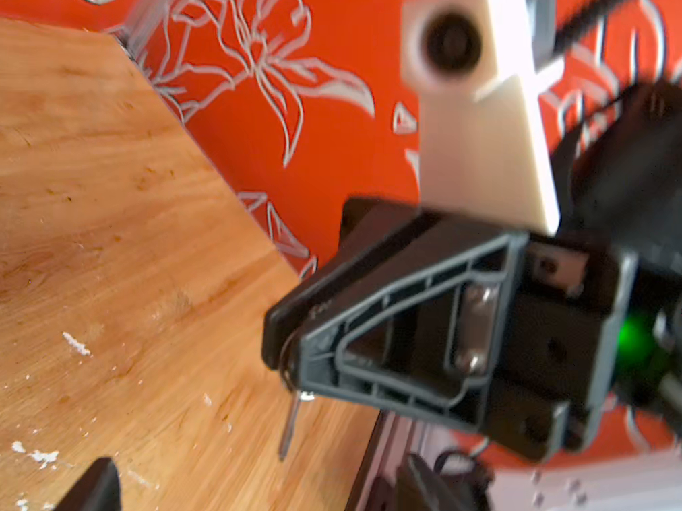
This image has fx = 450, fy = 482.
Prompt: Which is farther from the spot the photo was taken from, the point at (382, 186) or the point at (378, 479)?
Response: The point at (382, 186)

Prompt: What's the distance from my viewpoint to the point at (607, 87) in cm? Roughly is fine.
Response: About 61 cm

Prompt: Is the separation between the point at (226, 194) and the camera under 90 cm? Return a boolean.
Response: True

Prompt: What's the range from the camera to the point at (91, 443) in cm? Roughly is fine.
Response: About 34 cm

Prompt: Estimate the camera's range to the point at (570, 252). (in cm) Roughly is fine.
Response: About 16 cm

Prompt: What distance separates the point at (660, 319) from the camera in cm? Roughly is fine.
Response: About 24 cm

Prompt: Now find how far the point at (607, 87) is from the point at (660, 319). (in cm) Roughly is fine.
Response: About 46 cm

